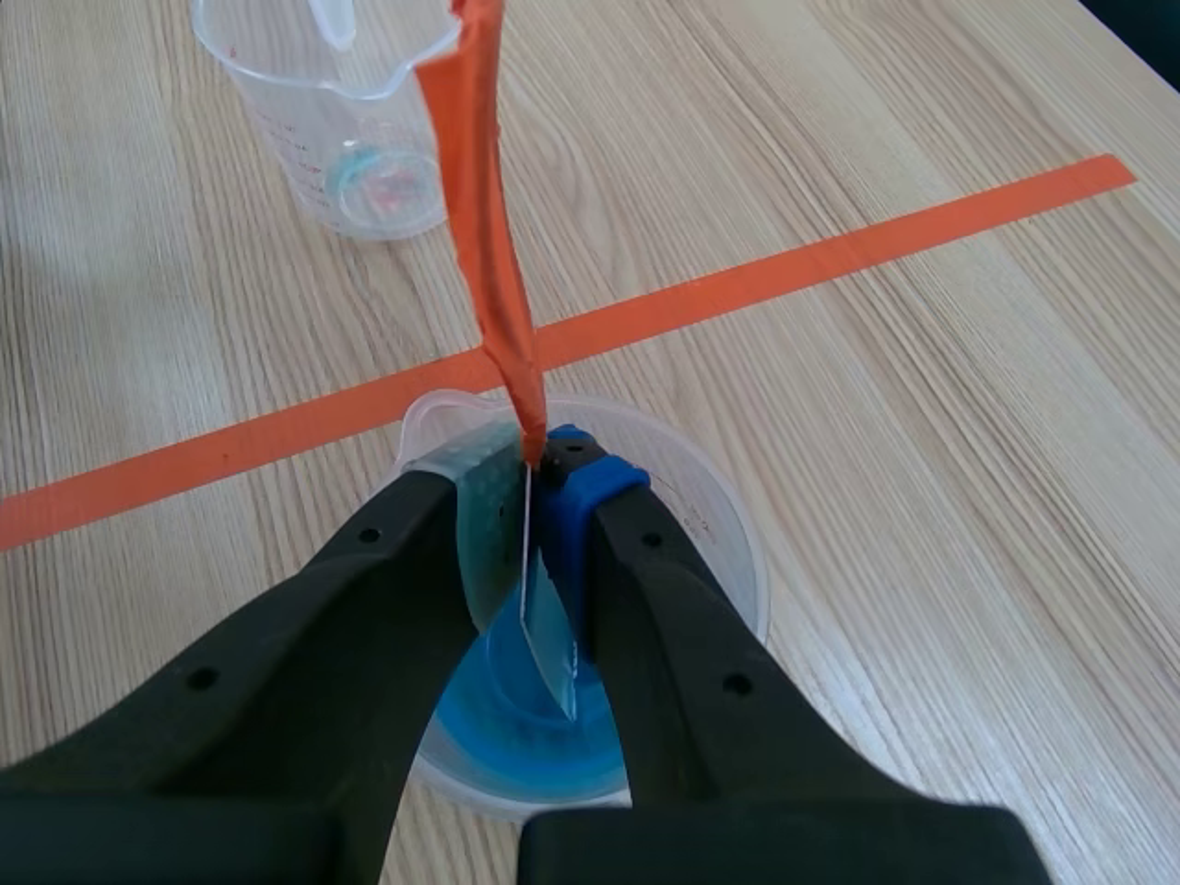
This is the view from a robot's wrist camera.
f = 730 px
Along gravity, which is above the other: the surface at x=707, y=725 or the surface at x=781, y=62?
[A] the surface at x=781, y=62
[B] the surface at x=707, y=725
B

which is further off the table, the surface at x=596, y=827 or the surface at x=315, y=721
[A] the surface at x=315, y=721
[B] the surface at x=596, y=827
B

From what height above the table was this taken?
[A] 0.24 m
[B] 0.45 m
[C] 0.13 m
A

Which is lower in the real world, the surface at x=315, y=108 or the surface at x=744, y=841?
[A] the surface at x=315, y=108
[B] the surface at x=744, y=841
A

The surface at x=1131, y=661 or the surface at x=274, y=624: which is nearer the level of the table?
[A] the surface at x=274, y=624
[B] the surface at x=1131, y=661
B

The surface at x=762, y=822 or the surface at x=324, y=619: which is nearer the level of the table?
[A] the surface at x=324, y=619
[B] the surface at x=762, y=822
A

